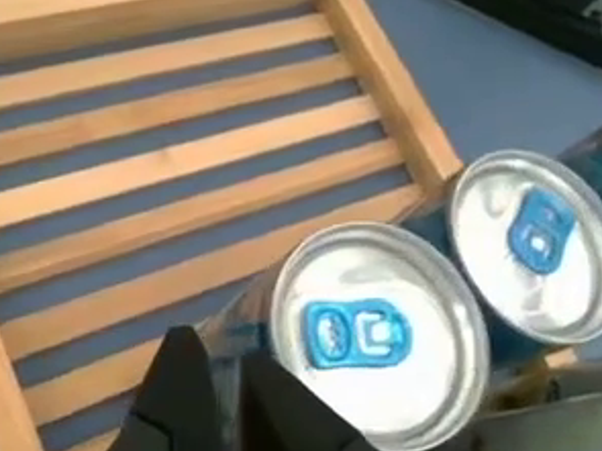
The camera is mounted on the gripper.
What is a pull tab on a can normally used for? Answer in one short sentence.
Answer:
It is used to open the can.
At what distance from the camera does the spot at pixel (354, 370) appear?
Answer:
13.9 cm
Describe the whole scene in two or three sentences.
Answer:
Two metal cans with blue pull tabs are seen from above, next to a slatted wooden rack. The rack lies on a blue-grey surface. Dark gripper parts reach in from the bottom edge.
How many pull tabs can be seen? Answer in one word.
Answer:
Two
